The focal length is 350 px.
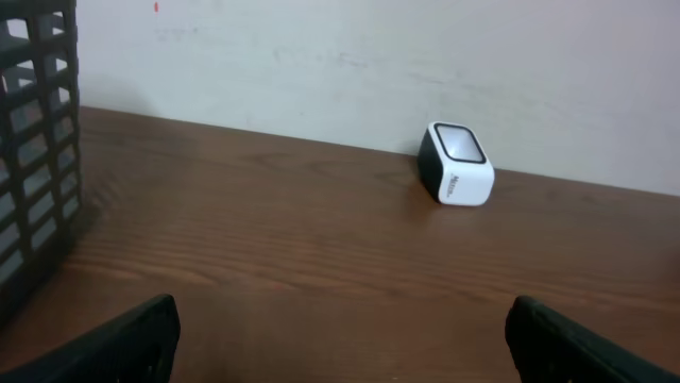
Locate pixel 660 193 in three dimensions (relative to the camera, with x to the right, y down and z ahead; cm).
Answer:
(70.7, 0.1, 76.1)

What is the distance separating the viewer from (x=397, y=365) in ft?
0.904

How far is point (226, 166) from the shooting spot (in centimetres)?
48.0

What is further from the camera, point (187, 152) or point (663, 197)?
point (663, 197)

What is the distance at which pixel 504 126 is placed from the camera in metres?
0.629

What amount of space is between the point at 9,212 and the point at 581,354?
11.45 inches

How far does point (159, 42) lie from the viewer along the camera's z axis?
0.507m

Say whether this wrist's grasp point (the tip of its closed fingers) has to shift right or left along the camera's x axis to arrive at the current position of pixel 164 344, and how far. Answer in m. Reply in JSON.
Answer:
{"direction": "left", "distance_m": 0.045}

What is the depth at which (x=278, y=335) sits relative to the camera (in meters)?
0.276

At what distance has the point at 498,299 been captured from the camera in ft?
1.192

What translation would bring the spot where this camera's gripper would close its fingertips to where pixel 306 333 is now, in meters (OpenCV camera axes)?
(-0.029, 0.082, 0.187)

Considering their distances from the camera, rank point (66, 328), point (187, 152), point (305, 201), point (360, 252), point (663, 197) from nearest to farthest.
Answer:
point (66, 328), point (360, 252), point (305, 201), point (187, 152), point (663, 197)

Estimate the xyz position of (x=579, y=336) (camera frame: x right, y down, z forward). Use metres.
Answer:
(0.048, 0.029, 0.069)

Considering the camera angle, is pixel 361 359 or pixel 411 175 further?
pixel 411 175

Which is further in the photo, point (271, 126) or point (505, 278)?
point (271, 126)

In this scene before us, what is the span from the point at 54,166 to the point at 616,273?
0.620 m

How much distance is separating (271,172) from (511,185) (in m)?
0.432

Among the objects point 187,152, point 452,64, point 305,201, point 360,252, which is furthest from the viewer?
point 452,64

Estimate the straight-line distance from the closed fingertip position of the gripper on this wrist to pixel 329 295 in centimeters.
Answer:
23.5

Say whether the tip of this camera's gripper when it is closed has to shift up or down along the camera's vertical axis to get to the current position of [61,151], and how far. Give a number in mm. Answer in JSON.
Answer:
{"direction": "up", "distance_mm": 64}

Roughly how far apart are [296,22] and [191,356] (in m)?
0.453

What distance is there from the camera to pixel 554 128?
0.642m

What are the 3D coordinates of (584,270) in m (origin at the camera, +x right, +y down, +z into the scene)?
(0.313, 0.101, 0.442)

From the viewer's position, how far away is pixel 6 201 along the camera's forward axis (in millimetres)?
212

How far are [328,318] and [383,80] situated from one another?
402mm

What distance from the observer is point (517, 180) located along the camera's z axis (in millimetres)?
654
